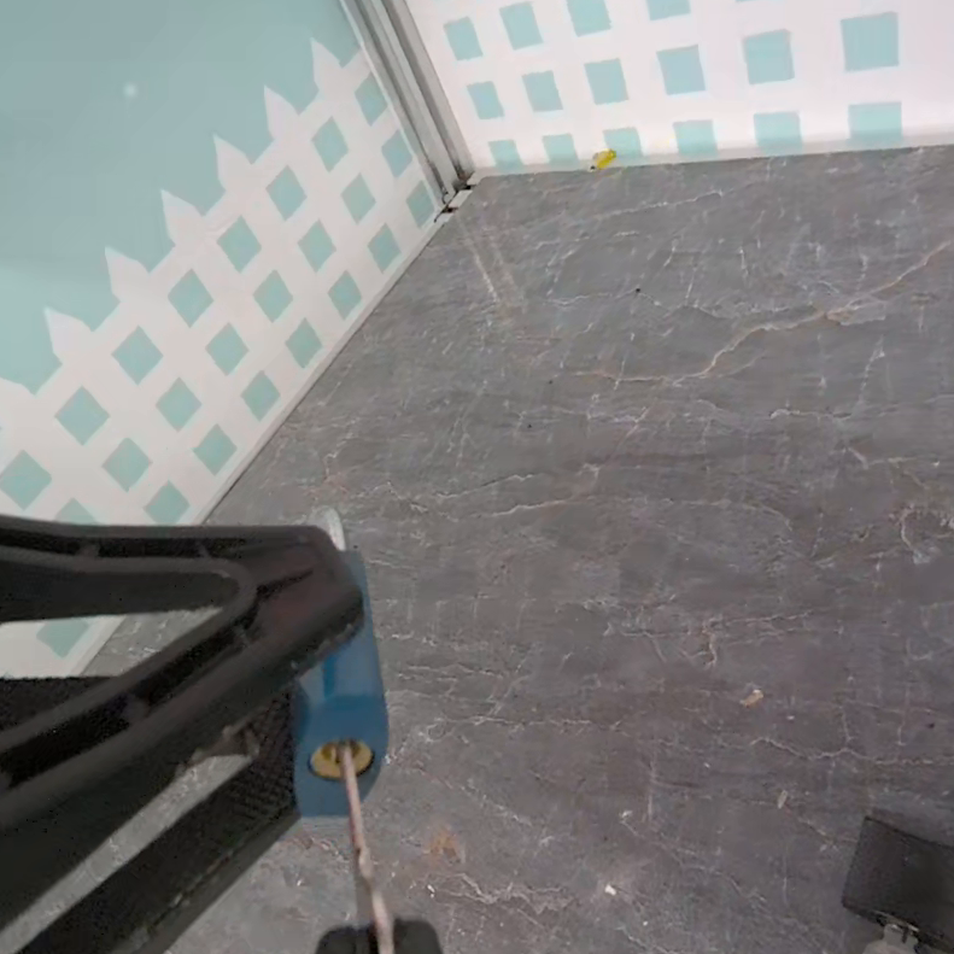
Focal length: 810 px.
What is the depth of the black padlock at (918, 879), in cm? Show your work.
Real size ≈ 2.6 cm
Opposite edges: (902, 925), (932, 841)
Apparent size = √((932 - 902)² + (925 - 841)²) = 89 px
Depth = focal length × real size / apparent size = 810 × 2.6 / 89 = 23.7 cm
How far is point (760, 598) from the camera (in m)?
0.346
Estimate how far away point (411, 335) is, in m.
0.600
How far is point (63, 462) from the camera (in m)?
0.595
